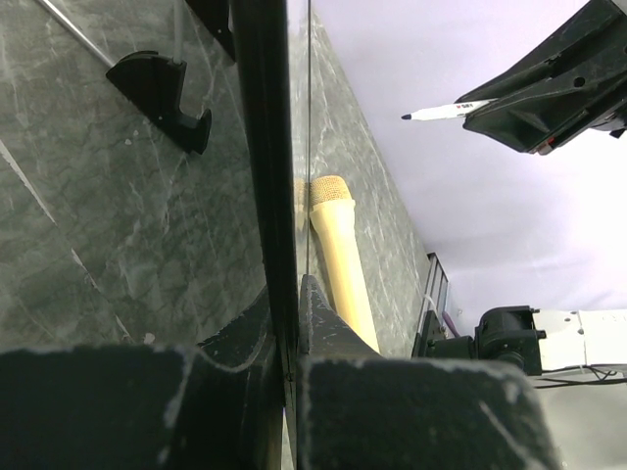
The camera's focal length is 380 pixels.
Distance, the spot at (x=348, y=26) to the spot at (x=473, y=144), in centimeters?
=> 31.2
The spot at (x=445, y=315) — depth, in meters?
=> 0.705
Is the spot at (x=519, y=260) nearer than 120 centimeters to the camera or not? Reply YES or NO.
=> YES
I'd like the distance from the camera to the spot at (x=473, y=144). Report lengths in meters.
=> 0.698
